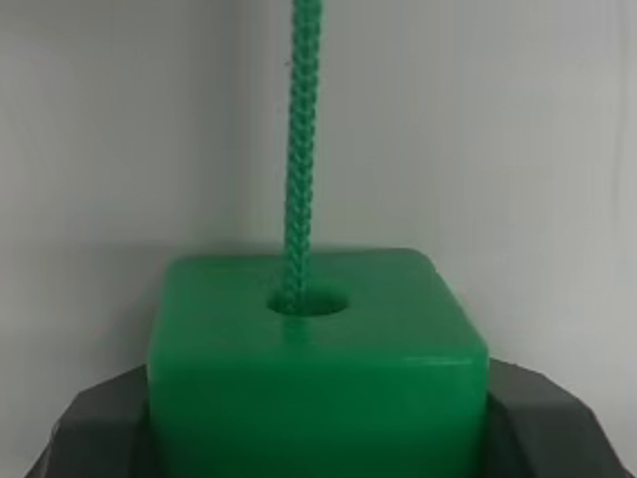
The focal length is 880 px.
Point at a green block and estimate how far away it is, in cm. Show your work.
Pixel: (318, 436)
Opposite edges: (162, 448), (477, 442)
Size in the image = √((477 - 162)² + (448 - 442)²) = 315 px
True size ≈ 2.7 cm
Depth = focal length · true size / size in the image = 880 · 2.7 / 315 = 7.5 cm
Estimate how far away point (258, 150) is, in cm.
8.9
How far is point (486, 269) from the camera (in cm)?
9.4
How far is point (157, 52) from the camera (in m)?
0.085
